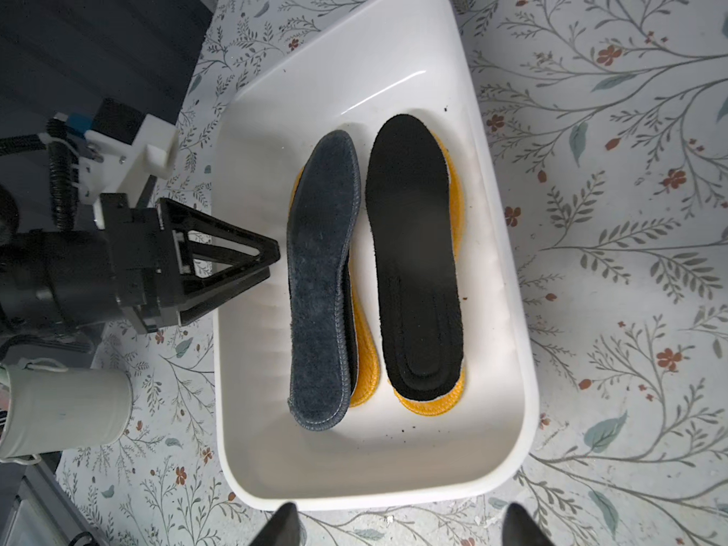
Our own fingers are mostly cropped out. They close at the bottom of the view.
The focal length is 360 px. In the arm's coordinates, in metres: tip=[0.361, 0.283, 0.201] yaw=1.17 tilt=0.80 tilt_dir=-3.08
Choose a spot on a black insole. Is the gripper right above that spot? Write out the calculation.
Black insole: pixel (407, 176)
Going straight down, the gripper lands at: (494, 467)
Gap right in the image ≈ -0.071 m
Gap up in the image ≈ 0.209 m
Image right, in the arm's axes = (cos(yaw), sin(yaw)) = (cos(1.17), sin(1.17)) = (0.390, 0.921)
Image up, in the arm's axes = (-sin(yaw), cos(yaw)) = (-0.921, 0.390)
Move = gap right × image right + gap up × image up = -0.071 × (0.390, 0.921) + 0.209 × (-0.921, 0.390) = (-0.220, 0.016) m
Target = tip + move = (0.361, 0.283) + (-0.220, 0.016) = (0.141, 0.299) m
Length of the move = √((-0.220)² + 0.016²) = 0.221 m
Lined up (within 0.02 m)? 0.221 ≥ 0.02, so no
